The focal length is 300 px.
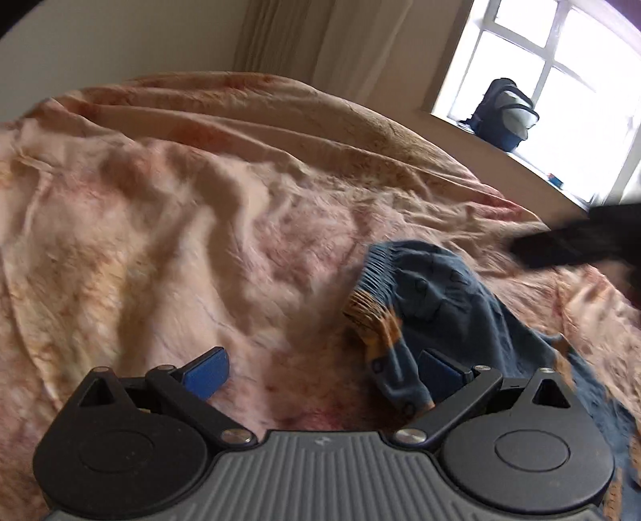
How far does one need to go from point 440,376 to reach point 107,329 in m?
0.181

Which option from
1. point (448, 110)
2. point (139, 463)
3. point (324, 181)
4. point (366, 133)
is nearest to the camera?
point (139, 463)

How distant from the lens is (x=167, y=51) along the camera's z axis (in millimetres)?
1199

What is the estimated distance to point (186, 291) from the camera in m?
0.175

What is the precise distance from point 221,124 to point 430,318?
1.298ft

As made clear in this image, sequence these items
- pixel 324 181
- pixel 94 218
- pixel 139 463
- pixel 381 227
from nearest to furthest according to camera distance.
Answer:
pixel 139 463
pixel 94 218
pixel 381 227
pixel 324 181

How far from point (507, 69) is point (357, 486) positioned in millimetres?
2630

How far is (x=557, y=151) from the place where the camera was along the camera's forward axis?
1609mm

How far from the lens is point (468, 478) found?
41mm

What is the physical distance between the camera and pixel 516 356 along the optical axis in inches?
8.57

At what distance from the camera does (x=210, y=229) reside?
234 mm

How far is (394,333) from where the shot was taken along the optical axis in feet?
0.574

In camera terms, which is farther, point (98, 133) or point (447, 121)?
point (447, 121)

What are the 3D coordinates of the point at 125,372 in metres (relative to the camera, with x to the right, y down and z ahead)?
(-0.107, 0.052, 0.129)

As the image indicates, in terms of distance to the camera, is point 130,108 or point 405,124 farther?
point 405,124

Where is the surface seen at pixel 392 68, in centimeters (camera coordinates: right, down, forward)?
(39.3, -120.4, 139.4)

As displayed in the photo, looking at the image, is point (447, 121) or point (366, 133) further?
point (447, 121)

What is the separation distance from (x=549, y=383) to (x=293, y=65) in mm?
2032

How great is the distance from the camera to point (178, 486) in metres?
0.039

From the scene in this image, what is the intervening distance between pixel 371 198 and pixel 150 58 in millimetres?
1745

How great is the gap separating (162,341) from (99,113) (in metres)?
0.500

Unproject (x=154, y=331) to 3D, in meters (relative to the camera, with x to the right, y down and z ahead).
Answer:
(-0.094, 0.031, 0.145)

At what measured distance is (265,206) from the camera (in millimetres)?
279
